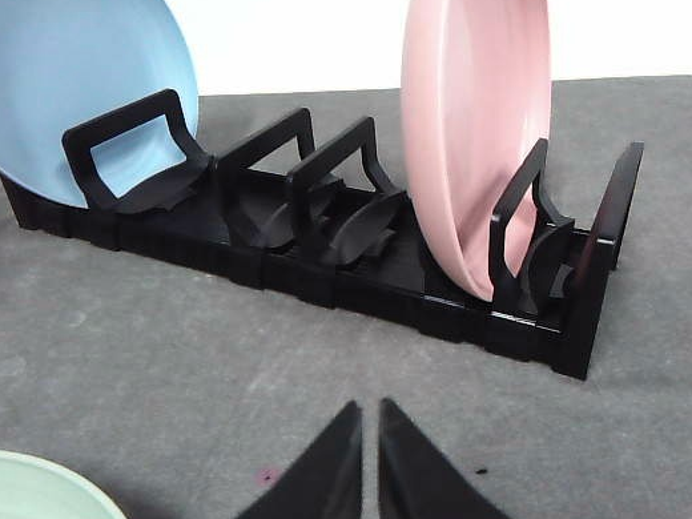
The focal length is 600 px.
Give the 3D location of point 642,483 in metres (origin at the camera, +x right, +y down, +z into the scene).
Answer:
(0.119, 0.090, 0.236)

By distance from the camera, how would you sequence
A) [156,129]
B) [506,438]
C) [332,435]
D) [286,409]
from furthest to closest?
[156,129] → [286,409] → [506,438] → [332,435]

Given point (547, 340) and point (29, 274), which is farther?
point (29, 274)

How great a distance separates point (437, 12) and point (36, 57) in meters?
0.311

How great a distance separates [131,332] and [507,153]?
0.808ft

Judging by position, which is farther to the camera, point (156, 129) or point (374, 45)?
point (374, 45)

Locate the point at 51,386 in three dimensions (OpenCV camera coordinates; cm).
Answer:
(-14.5, 6.3, 30.3)

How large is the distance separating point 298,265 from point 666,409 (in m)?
0.199

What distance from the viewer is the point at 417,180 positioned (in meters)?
0.255

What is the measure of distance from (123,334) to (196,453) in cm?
10.2

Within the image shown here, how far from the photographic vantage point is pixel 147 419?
0.921 ft

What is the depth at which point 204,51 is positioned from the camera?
0.676 meters

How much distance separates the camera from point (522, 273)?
318 mm

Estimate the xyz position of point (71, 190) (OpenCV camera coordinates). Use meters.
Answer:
(-0.183, -0.045, 0.412)

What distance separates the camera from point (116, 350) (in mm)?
324

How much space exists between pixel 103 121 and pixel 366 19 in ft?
1.149

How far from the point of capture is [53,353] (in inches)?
12.76

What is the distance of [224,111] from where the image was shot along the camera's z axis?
0.650 metres

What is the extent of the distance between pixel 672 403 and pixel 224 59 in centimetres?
57.5

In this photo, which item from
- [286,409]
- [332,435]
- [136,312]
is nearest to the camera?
[332,435]

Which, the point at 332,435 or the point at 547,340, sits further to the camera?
the point at 547,340

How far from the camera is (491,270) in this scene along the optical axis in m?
0.297

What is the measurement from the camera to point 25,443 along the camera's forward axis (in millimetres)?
272
